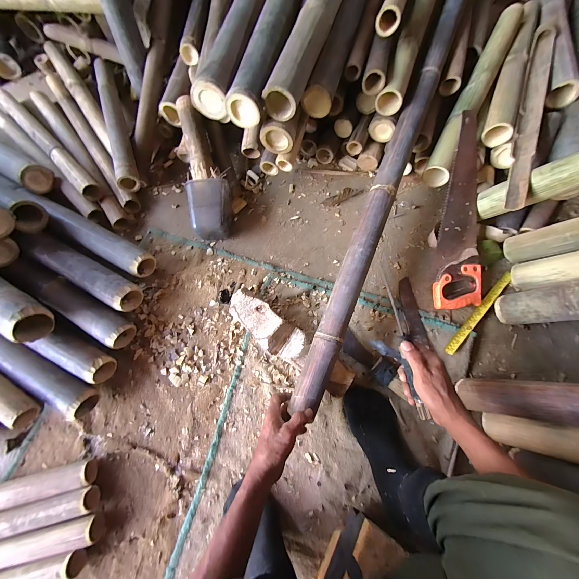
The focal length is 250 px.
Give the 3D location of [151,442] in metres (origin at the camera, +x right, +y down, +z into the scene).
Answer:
(-0.303, 0.337, 0.543)

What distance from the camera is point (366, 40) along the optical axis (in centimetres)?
60.8

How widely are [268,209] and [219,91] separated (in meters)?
0.29

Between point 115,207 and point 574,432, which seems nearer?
point 574,432

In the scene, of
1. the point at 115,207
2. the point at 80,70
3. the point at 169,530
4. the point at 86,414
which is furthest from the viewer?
the point at 80,70

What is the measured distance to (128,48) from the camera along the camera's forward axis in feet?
2.40

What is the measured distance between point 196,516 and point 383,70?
3.493 ft

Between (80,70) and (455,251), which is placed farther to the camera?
(80,70)

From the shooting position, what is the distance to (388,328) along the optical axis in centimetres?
61.0

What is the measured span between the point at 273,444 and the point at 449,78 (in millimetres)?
982

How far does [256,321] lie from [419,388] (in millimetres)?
350

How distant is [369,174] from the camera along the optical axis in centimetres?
75.4

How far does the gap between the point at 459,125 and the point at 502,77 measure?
0.24 m

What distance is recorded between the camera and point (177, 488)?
51.2 centimetres

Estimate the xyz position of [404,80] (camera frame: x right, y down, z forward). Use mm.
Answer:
(282, -512, 607)

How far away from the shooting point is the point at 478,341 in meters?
0.60

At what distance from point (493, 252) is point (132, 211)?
992 mm

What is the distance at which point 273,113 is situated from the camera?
0.54 meters

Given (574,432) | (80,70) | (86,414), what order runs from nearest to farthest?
(574,432), (86,414), (80,70)

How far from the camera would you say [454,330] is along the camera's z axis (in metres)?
0.60

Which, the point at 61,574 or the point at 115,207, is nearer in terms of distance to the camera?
the point at 61,574

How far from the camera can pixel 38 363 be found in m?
0.53

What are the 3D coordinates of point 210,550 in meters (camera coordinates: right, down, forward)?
(-0.102, 0.339, 0.322)
